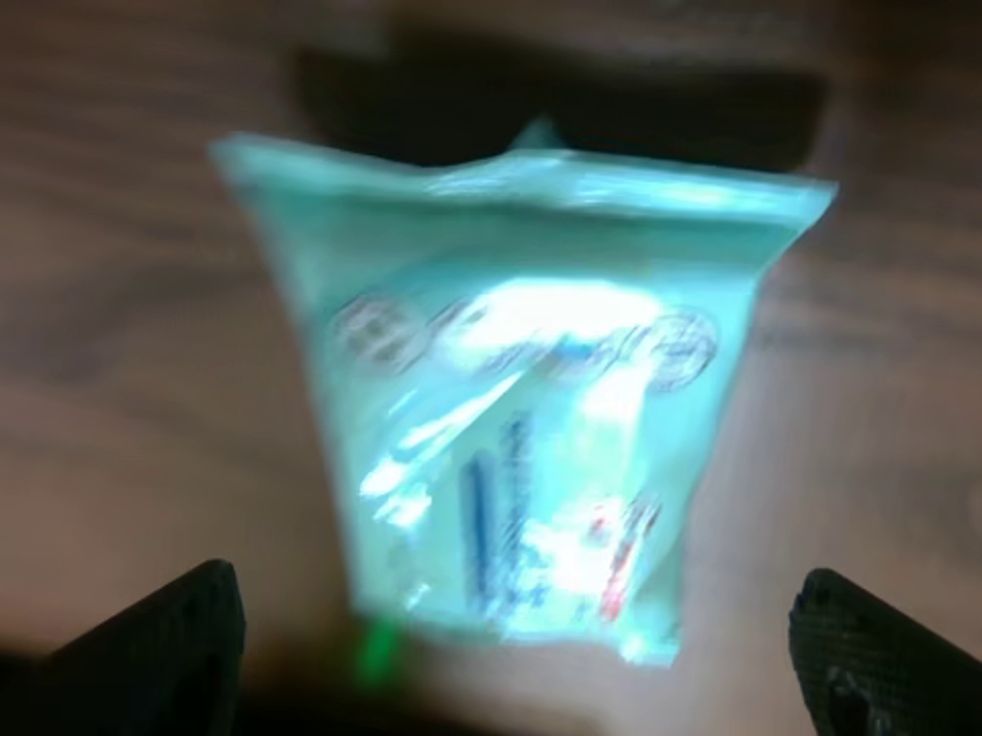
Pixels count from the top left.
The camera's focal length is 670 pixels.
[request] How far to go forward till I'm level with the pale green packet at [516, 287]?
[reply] 24 mm
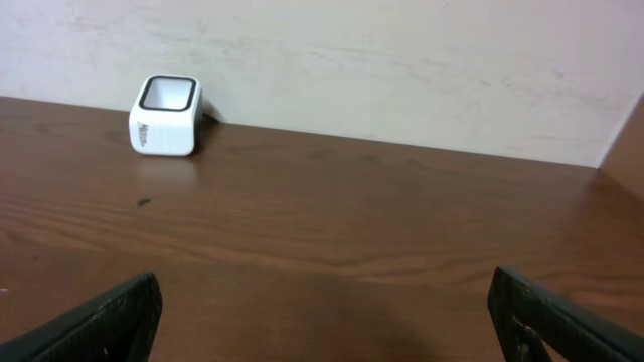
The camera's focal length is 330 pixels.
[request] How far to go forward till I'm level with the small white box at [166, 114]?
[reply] 380 mm
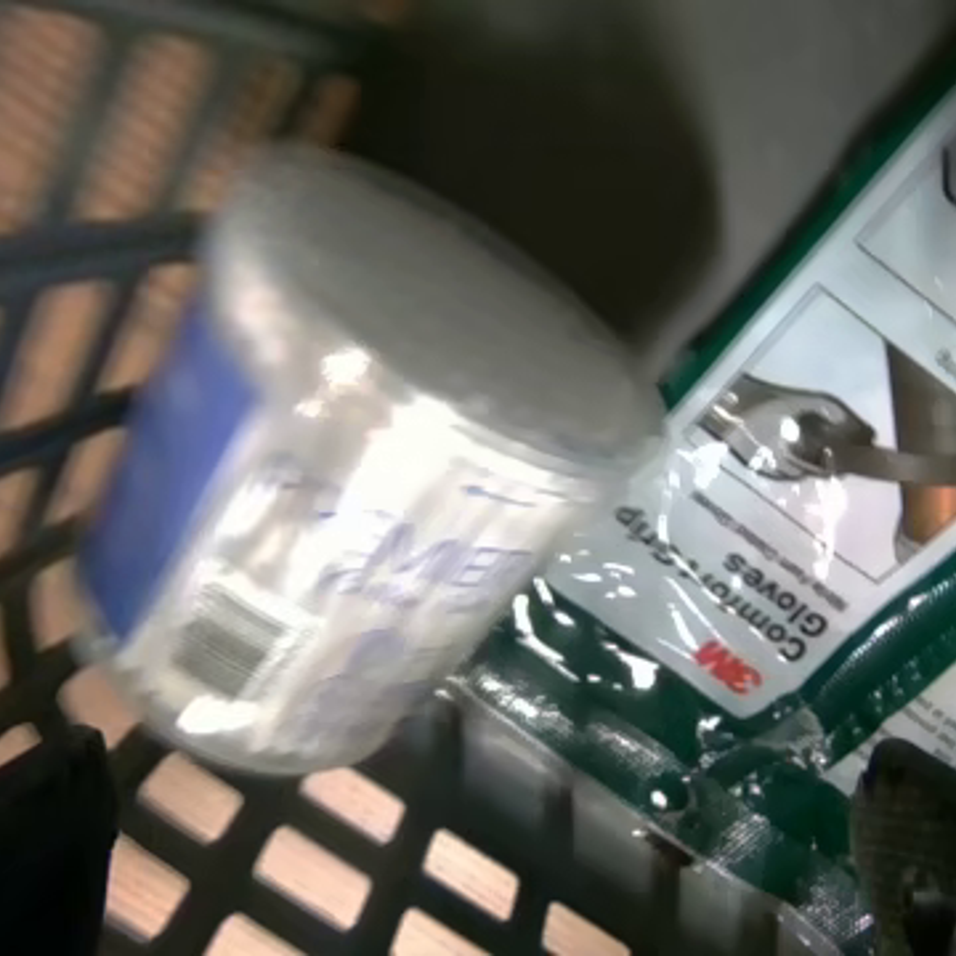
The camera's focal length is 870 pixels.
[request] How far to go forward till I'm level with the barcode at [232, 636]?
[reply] 38 mm
